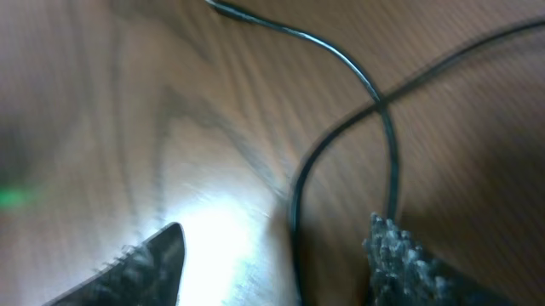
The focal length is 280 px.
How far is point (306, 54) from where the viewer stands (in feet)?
0.508

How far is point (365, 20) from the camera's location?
5.99 inches

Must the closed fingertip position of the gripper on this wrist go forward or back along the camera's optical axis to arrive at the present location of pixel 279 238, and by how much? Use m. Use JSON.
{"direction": "forward", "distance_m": 0.043}

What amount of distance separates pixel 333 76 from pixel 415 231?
0.285 ft

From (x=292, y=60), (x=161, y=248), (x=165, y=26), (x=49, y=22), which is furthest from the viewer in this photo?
(x=49, y=22)

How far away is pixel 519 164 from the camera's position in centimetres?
12.3

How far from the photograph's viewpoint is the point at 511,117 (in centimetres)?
12.8

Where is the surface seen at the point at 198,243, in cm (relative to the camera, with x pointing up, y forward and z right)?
(-4.8, 14.5, -3.7)

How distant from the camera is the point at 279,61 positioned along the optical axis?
15.7 centimetres

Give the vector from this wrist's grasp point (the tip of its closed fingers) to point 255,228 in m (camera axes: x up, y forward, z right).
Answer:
(-0.004, 0.046, -0.007)

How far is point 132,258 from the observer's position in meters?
0.068

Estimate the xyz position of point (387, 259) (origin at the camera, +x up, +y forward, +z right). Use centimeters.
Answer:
(-3.2, 8.2, 3.5)

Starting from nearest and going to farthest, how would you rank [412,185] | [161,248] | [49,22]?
[161,248] → [412,185] → [49,22]

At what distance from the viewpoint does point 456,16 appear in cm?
14.3

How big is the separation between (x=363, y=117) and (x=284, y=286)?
9.2cm

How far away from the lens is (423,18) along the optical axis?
0.146 metres

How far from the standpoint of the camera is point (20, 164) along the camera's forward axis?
0.590 ft

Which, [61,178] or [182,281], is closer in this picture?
[182,281]

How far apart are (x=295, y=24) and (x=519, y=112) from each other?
0.120 meters

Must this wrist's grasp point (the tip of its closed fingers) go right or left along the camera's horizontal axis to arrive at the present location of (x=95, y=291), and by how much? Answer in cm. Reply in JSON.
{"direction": "left", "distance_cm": 3.5}

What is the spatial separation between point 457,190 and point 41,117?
25.1 cm

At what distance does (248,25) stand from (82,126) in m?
0.123

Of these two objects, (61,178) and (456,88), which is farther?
(61,178)

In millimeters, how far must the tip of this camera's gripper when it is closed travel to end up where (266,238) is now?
45

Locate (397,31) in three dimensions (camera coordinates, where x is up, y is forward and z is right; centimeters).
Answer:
(6.5, 14.7, 6.8)

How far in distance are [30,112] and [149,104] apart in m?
0.092

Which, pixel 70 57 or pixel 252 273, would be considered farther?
pixel 70 57
